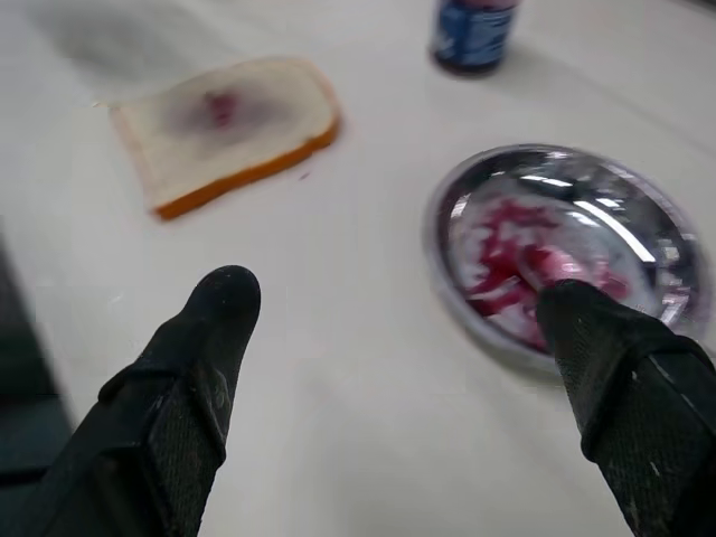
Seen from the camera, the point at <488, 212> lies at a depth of 24.4 centimeters.
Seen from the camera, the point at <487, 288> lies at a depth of 21.7 centimeters.
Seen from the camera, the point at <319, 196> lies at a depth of 26.0 centimeters.
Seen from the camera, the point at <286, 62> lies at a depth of 32.3 centimeters.
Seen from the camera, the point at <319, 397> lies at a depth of 19.5 centimeters.
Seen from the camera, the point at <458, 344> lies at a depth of 21.0 centimeters.
